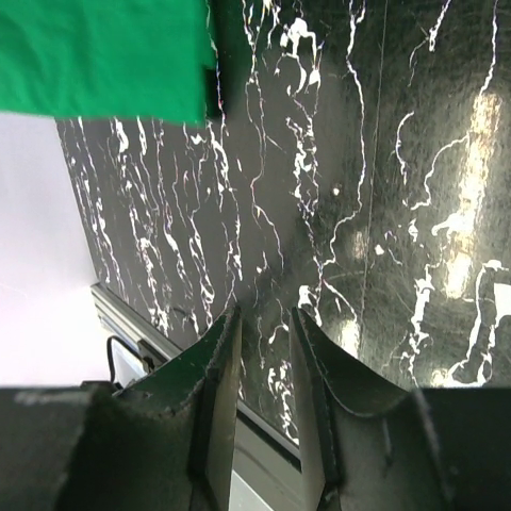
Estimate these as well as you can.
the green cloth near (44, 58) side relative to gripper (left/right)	Left.
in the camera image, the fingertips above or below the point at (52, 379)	Above.
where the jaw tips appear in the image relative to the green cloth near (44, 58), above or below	Below.
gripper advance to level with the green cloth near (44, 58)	8 in.
